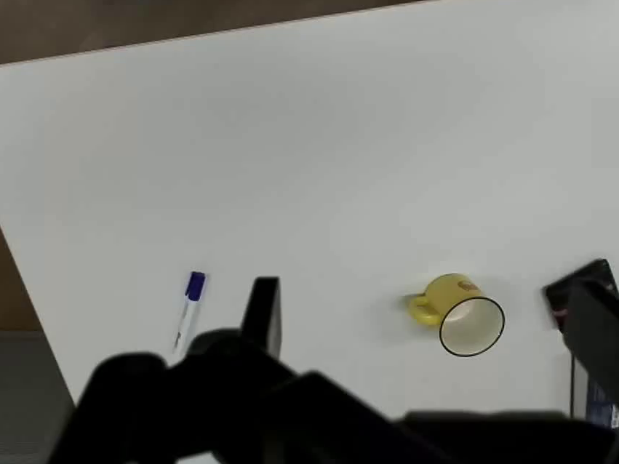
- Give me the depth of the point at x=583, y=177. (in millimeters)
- 756mm
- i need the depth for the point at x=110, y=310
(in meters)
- 0.73m
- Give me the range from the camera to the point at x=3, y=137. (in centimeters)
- 63cm
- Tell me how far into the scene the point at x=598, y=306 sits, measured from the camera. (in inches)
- 5in
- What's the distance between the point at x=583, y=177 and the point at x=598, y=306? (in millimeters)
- 701mm
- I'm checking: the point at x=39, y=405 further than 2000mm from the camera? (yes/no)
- no
